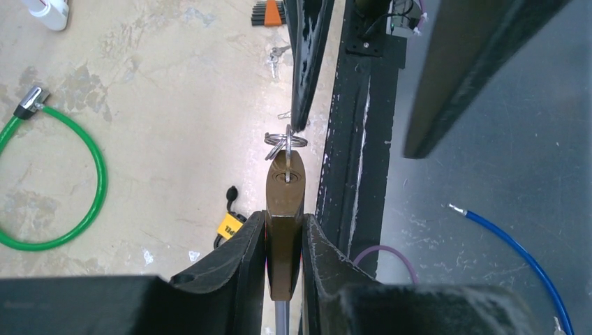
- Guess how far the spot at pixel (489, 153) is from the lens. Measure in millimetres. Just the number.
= 530
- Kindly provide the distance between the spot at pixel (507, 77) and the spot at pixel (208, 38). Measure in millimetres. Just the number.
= 562
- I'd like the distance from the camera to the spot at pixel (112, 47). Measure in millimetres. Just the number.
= 525
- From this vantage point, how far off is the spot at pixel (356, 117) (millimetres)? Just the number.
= 528
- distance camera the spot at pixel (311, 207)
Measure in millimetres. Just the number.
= 497
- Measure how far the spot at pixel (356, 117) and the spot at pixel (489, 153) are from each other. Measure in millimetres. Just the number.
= 247
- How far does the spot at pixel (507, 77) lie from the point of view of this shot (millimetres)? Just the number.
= 561
